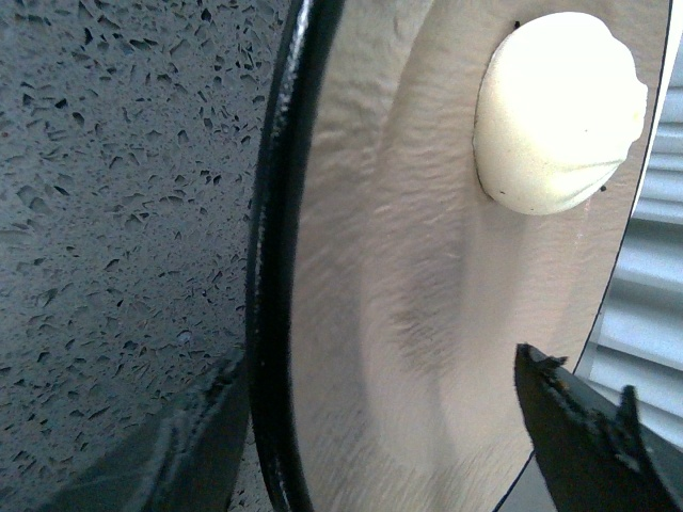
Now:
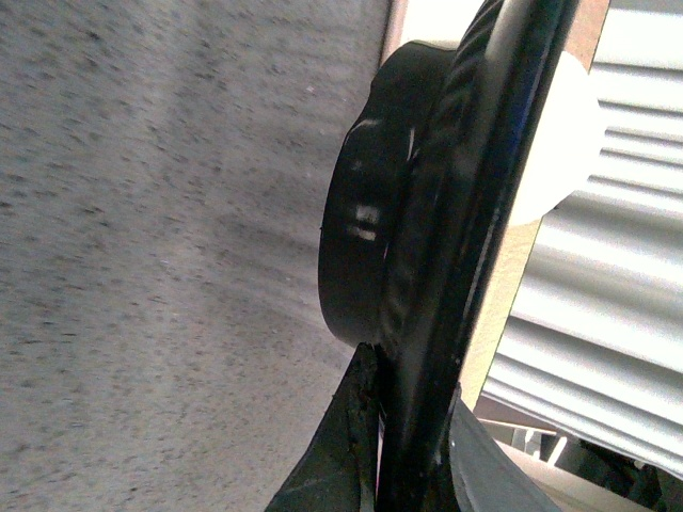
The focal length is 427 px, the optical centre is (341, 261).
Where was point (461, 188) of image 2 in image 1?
on the gripper
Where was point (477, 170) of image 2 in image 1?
on the gripper
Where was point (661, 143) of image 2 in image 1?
out of view
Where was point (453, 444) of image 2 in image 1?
on the gripper
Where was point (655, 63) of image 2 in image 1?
out of view
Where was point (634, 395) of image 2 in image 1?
out of view
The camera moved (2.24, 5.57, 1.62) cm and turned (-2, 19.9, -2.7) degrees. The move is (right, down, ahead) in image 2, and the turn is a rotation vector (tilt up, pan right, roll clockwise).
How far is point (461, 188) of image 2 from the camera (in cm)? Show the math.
In image 1: it moves with the camera, so can't triangulate
Depth ≈ 6.1 cm
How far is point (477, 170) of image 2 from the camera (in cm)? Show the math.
In image 1: it moves with the camera, so can't triangulate
Depth ≈ 5.8 cm
